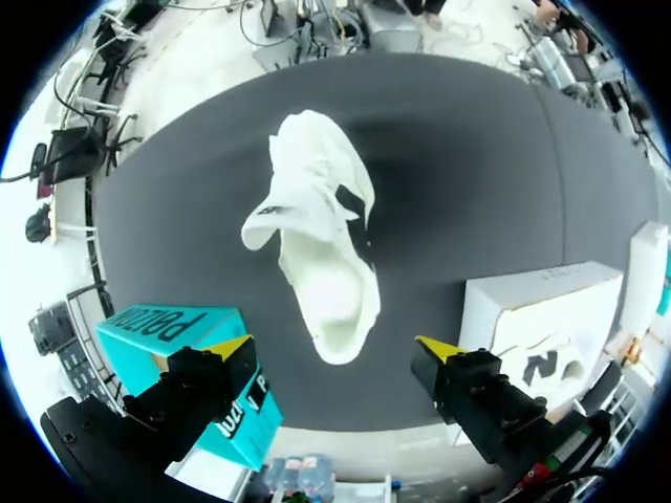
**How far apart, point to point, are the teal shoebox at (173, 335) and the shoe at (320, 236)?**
27.6 cm

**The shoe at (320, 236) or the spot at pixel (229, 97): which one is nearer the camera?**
the shoe at (320, 236)

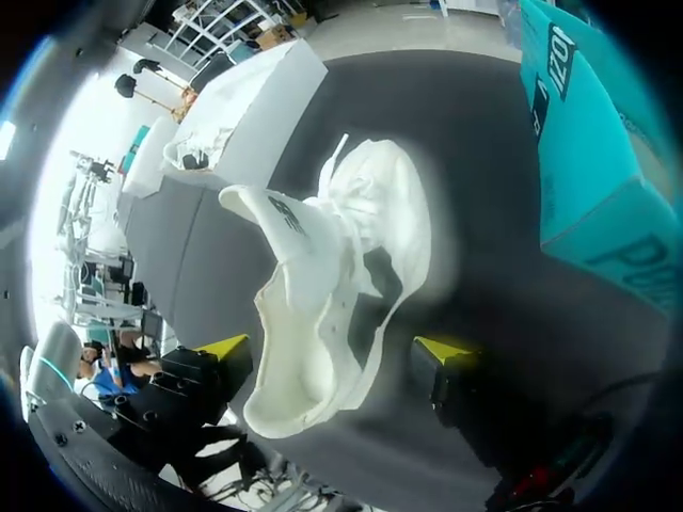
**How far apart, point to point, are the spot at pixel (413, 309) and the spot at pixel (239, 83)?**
62.6 cm

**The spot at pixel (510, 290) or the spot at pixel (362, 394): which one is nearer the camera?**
the spot at pixel (510, 290)

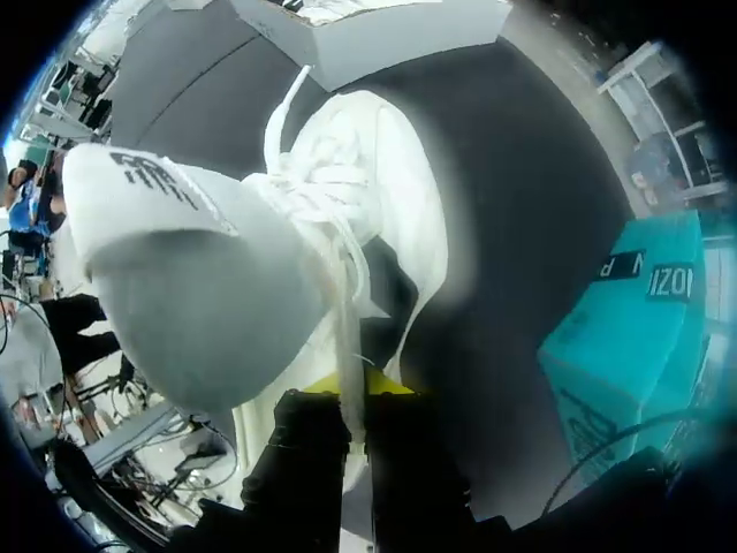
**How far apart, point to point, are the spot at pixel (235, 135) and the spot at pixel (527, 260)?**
35.3 cm

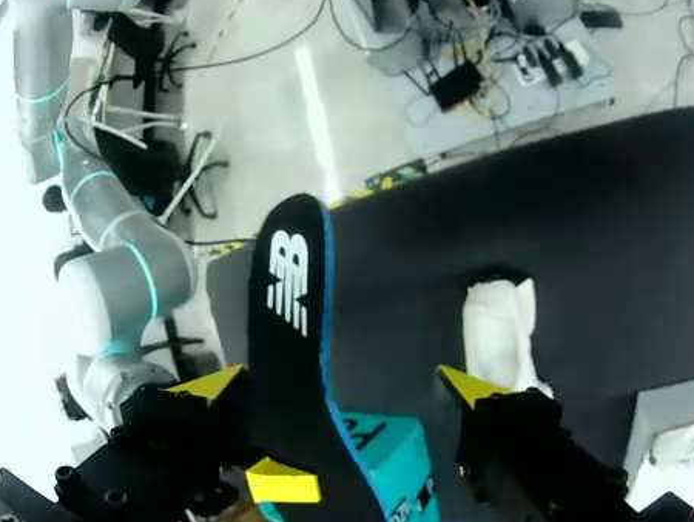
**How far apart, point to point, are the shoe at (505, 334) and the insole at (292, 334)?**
27.8 cm

